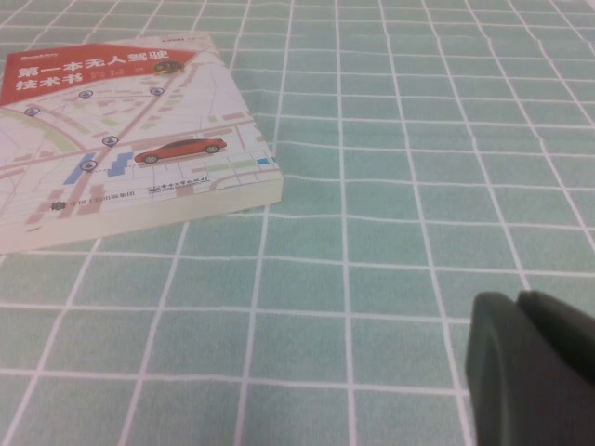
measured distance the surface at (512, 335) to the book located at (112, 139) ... 0.33 meters.
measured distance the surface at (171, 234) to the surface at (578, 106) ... 0.34 meters.
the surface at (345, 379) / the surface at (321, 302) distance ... 0.05 meters.
